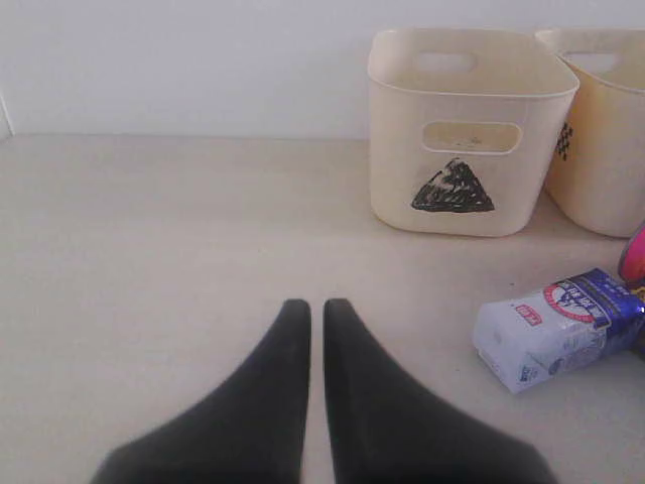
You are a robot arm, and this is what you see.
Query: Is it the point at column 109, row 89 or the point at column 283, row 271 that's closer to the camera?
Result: the point at column 283, row 271
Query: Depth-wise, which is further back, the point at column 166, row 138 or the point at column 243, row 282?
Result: the point at column 166, row 138
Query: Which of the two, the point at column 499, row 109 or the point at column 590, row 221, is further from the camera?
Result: the point at column 590, row 221
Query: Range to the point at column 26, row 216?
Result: 52.1 cm
